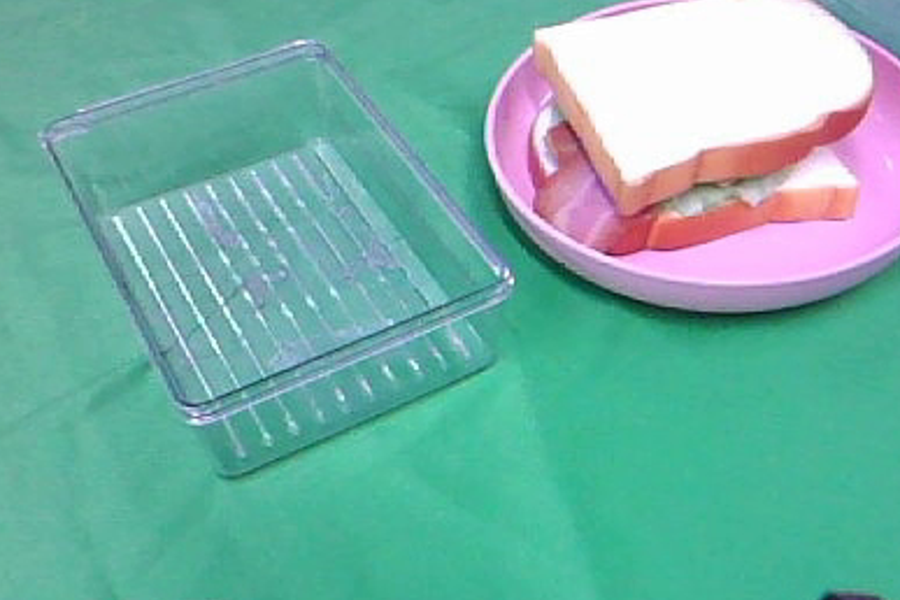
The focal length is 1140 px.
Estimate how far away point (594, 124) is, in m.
0.488
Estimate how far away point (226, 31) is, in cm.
63.2
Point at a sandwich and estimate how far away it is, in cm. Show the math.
Location: (694, 117)
Opposite edges: (531, 147), (871, 93)
Size in the image = √((871 − 531)² + (147 − 93)²) = 344 px
Real size ≈ 15.0 cm
Distance = focal length × real size / size in the image = 1140 × 15.0 / 344 = 49.7 cm
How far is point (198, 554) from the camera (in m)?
0.415
